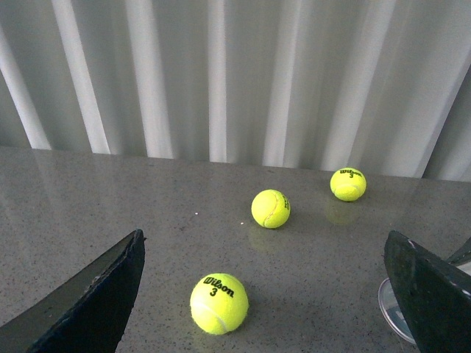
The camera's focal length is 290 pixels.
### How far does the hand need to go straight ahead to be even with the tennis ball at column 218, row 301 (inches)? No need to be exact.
5

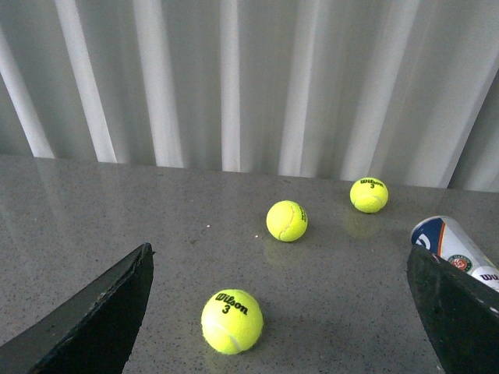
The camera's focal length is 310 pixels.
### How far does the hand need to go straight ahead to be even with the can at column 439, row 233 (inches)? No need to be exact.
10

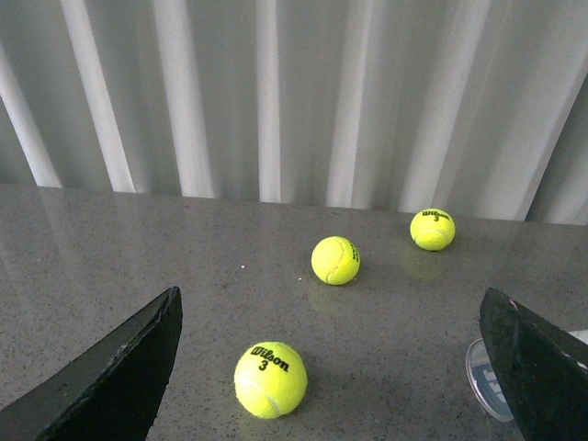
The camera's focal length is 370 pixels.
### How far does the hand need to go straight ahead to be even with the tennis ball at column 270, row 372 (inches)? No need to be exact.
6

